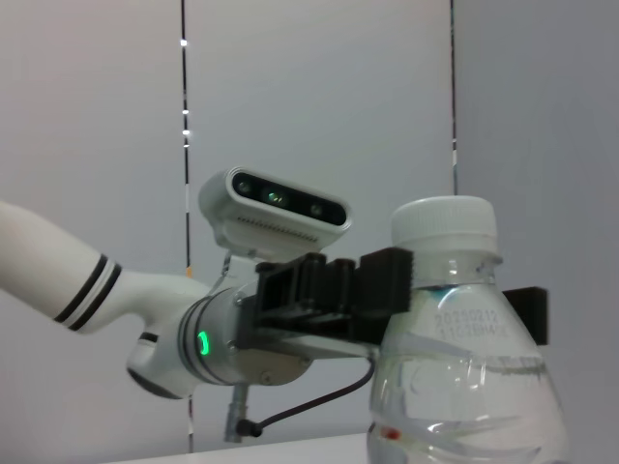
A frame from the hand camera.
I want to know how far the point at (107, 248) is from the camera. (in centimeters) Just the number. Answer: 78.5
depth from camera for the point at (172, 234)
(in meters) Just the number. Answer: 0.809
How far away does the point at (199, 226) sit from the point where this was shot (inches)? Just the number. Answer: 32.2
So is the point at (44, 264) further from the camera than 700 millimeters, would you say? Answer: no
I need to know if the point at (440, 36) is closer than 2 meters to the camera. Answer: yes
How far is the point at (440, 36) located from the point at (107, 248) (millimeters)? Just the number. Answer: 592
